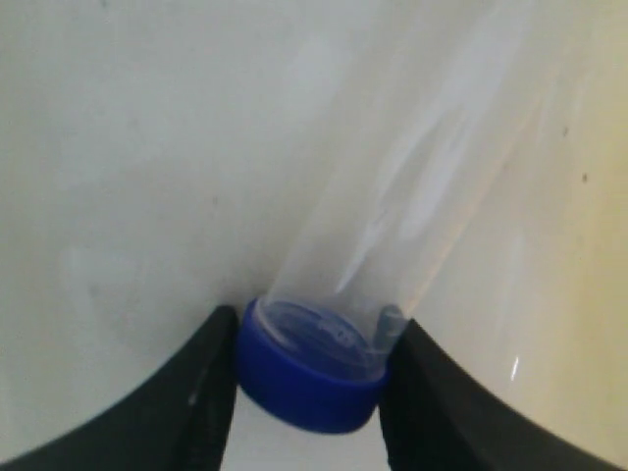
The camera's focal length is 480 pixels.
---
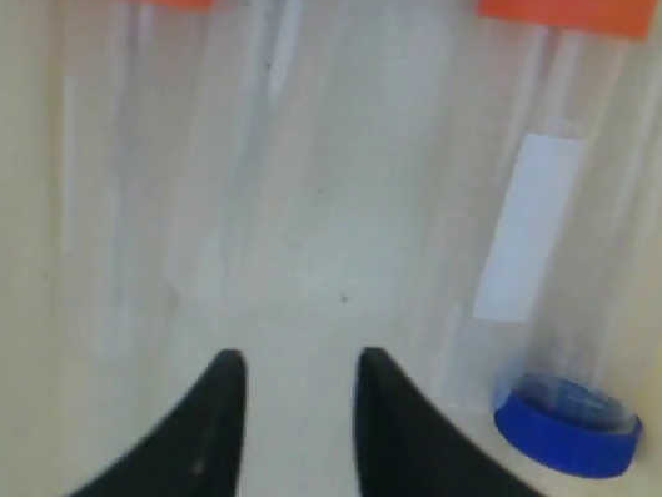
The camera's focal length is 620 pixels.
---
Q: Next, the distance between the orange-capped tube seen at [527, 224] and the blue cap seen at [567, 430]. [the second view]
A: ~52 mm
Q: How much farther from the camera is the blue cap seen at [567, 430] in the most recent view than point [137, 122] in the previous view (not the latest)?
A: 62 mm
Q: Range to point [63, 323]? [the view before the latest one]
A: ~112 mm
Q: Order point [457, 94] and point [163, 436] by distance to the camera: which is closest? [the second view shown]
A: point [163, 436]
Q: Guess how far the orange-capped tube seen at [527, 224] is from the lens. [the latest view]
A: ~158 mm
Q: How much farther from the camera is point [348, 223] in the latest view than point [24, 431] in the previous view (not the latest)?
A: 41 mm
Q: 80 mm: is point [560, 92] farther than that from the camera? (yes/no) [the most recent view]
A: yes
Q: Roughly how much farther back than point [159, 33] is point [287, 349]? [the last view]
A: ~30 mm
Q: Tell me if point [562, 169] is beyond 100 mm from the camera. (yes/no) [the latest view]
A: yes
